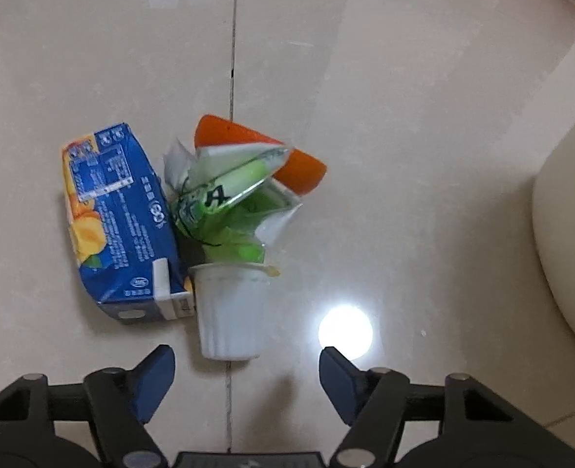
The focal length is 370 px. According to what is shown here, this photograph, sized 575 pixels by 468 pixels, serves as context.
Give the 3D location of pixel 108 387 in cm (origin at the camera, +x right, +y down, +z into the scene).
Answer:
(-4.6, 3.9, 8.2)

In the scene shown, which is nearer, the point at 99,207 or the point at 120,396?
the point at 120,396

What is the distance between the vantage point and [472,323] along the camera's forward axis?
18.8 cm

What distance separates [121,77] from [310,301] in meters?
0.21

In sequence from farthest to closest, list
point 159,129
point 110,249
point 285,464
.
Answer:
point 159,129
point 110,249
point 285,464

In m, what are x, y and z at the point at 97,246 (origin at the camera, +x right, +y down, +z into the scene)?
(-0.085, 0.004, 0.150)

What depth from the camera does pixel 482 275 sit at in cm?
20.1

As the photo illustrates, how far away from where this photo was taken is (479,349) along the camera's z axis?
18.3 cm

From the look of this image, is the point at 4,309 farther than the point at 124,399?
Yes

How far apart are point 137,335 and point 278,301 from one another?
0.07 metres

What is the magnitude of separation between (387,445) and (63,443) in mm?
66

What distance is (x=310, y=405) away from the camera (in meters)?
0.17

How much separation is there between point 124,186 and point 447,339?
0.608ft

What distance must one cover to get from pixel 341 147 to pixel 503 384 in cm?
17.3

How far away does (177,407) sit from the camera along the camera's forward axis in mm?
155

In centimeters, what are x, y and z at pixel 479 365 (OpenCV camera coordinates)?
(11.0, 7.1, 17.9)

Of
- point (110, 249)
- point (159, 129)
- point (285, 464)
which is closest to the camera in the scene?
point (285, 464)

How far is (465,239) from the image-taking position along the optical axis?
0.21 meters

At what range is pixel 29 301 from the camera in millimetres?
164

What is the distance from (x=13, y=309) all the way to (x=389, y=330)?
8.17 inches

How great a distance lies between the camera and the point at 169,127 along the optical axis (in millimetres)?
218

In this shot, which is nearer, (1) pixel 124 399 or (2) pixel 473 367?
(1) pixel 124 399

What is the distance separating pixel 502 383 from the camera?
0.17 meters
